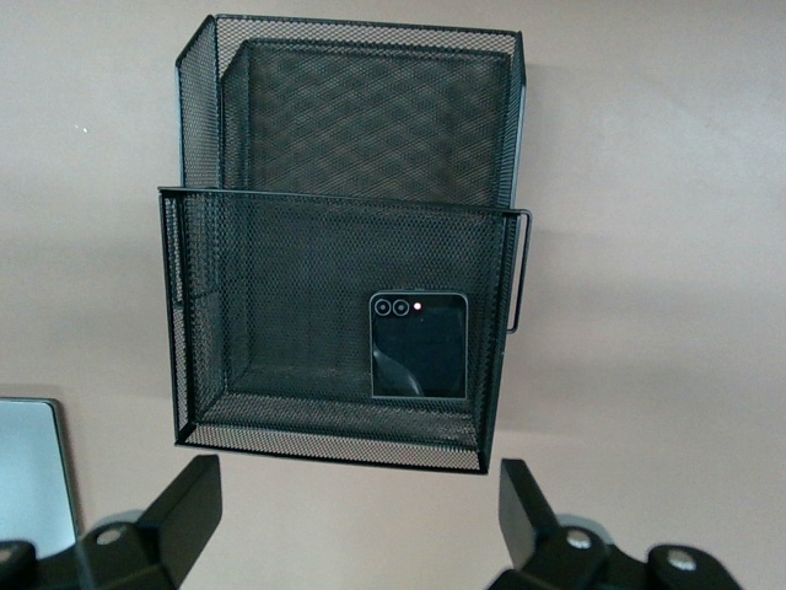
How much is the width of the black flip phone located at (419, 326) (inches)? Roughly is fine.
3 in
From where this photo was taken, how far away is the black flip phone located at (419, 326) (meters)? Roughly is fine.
Estimated at 0.35 m.
